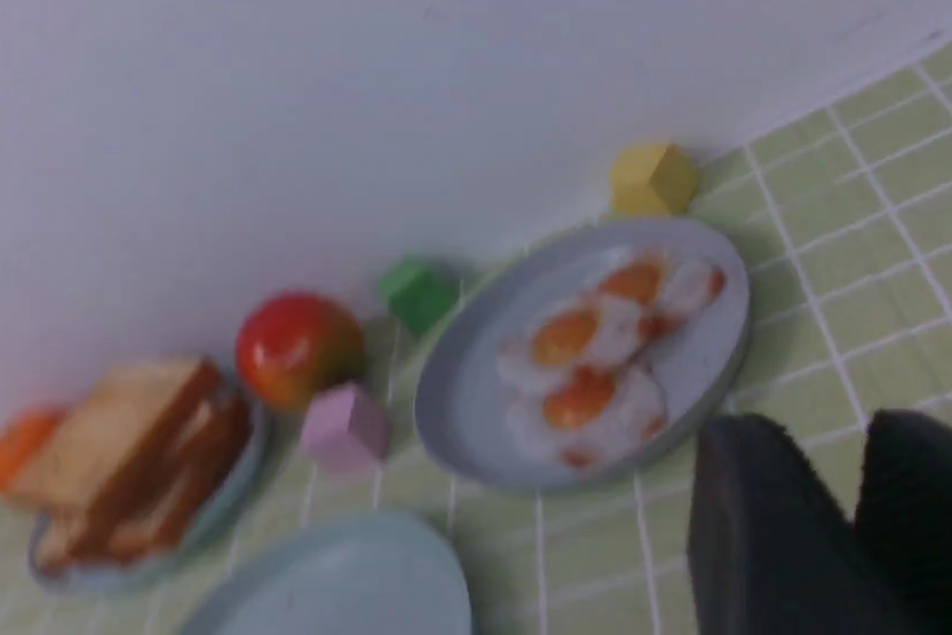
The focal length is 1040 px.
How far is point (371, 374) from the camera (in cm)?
64.6
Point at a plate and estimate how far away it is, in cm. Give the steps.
Position in the image: (461, 398)
Edges: (424, 443), (747, 273)
Apparent size = sqrt((747 - 424)**2 + (443 - 273)**2) = 365 px
Physical size ~ 18.2 cm
Depth = focal length * physical size / apparent size = 1040 * 18.2 / 365 = 51.9 cm
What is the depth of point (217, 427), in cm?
62.1
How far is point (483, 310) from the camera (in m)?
0.602
